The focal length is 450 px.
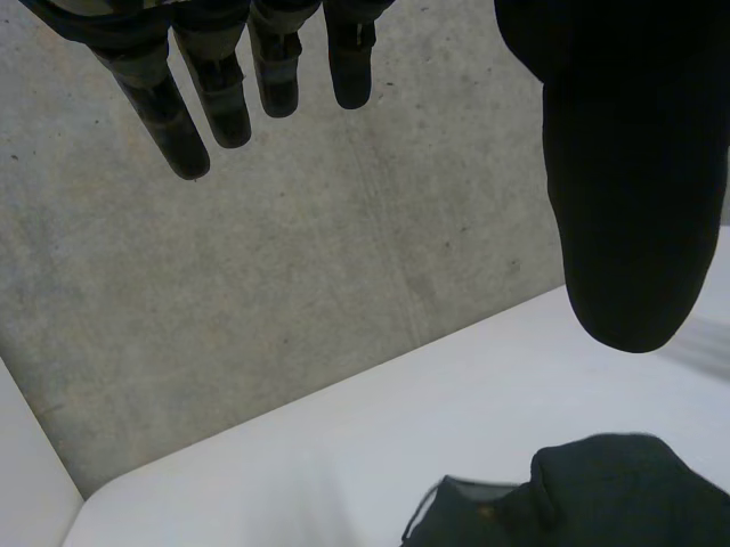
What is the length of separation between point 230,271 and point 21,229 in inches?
10.74

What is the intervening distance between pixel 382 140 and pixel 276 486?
514mm

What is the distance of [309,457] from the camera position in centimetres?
57.7

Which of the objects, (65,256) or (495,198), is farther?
(495,198)

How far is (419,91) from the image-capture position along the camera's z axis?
27.72 inches

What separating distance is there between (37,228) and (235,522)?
458 mm

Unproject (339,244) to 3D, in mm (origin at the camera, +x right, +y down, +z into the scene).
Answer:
(-42, -52, 711)

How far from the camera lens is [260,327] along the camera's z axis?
27.53 inches

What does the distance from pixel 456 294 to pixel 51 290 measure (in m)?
0.62

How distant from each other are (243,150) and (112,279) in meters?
0.26

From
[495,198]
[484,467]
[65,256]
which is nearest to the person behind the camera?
[484,467]

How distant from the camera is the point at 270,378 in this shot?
0.72 metres

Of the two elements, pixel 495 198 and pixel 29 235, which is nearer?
pixel 29 235

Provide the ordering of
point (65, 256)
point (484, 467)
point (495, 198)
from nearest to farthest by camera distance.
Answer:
point (484, 467)
point (65, 256)
point (495, 198)

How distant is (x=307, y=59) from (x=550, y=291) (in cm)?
58.0

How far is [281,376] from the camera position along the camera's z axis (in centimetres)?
72.2

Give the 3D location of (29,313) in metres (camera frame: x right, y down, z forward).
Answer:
(-0.461, 0.050, 0.606)

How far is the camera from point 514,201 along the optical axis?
784mm

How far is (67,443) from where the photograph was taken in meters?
0.65

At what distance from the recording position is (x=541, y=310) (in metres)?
0.77

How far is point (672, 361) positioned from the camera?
0.54 meters

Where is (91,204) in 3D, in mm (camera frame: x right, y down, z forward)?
(-373, -99, 604)
